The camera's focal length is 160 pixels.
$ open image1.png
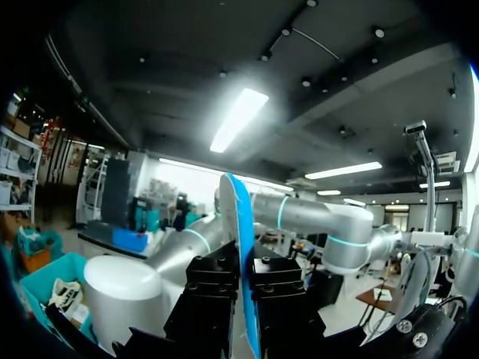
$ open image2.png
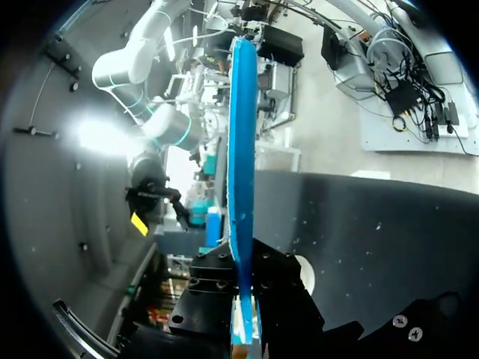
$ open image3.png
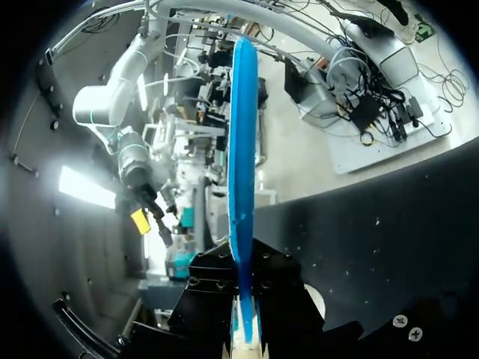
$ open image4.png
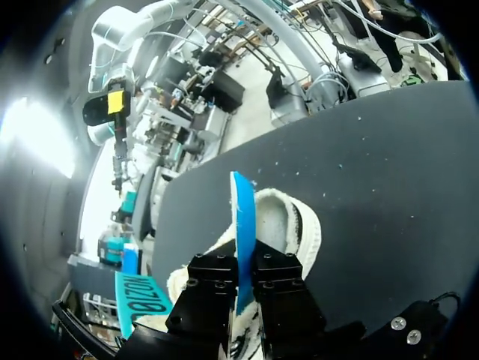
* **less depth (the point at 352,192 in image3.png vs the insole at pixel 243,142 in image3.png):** insole at pixel 243,142 in image3.png
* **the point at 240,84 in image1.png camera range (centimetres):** 227
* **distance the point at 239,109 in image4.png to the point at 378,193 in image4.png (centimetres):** 216
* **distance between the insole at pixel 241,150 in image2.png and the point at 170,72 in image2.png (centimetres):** 588
